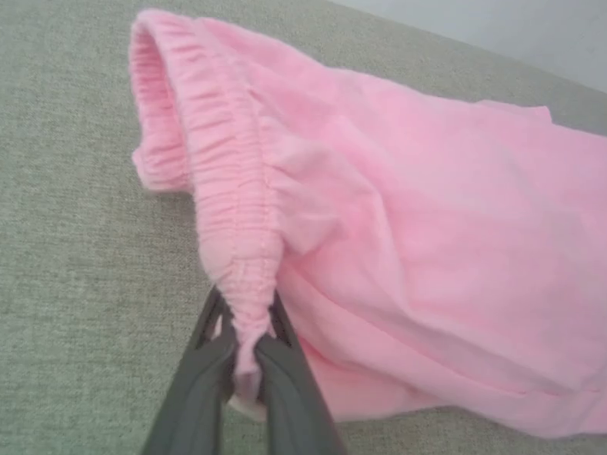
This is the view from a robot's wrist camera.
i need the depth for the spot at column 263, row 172 I'd estimate 93 mm.
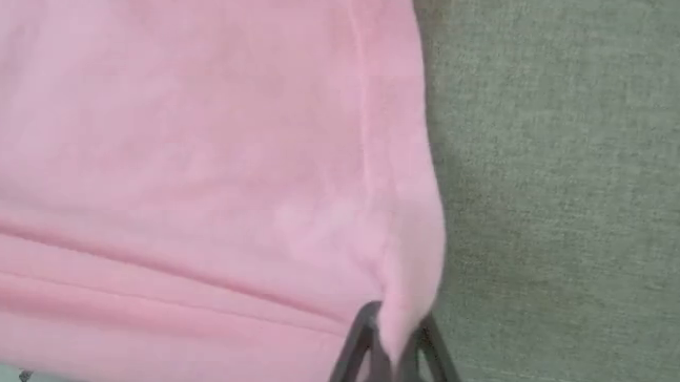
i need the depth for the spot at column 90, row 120 I'd estimate 156 mm.
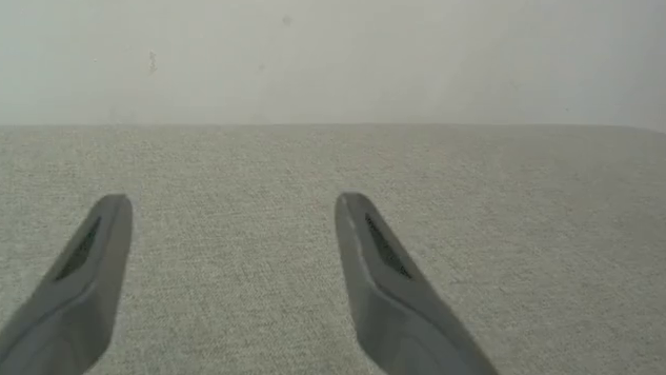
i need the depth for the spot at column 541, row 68 I'd estimate 688 mm.
